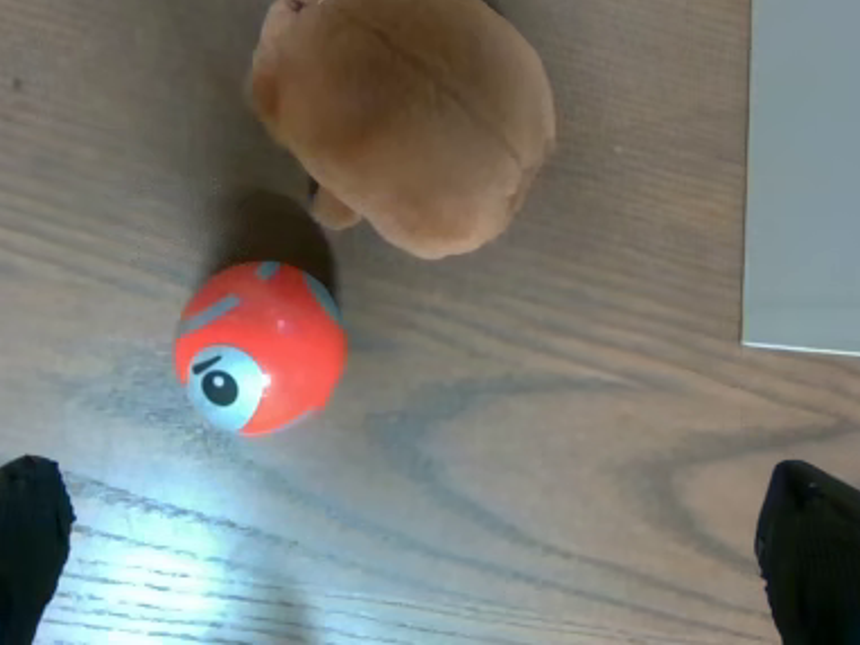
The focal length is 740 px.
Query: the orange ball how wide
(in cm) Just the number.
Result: 5.5
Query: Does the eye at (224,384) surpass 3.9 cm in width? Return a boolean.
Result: False
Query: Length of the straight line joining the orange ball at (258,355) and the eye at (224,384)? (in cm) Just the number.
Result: 1.5
